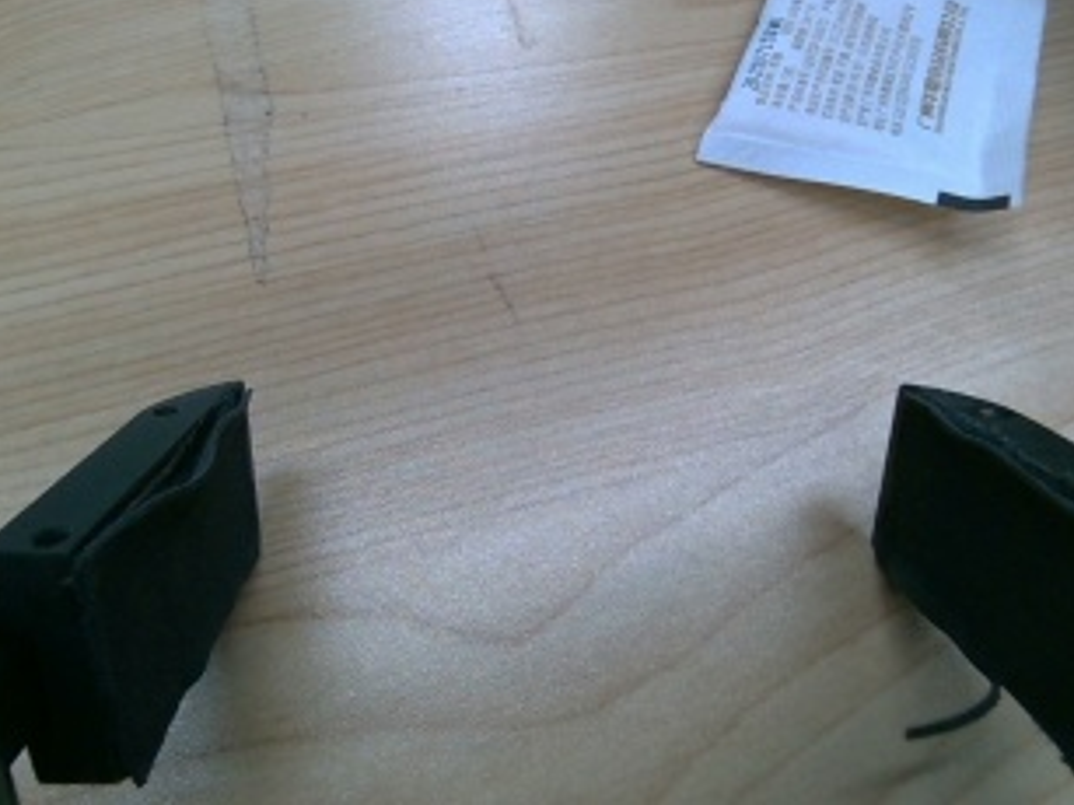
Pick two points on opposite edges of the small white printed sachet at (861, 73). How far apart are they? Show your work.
Physical size ~ 4.8 cm
Edges: (744, 59), (1028, 93)
Apparent size = sqrt((1028 - 744)**2 + (93 - 59)**2) = 286 px
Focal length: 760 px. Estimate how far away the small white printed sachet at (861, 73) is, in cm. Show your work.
Distance from the camera = focal length * physical size / apparent size = 760 * 4.8 / 286 = 12.8 cm
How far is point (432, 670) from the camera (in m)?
0.095
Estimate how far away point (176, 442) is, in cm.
7.6
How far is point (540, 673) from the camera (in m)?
0.095
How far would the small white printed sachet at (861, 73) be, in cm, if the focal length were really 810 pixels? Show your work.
Distance from the camera = focal length * physical size / apparent size = 810 * 4.8 / 286 = 13.6 cm
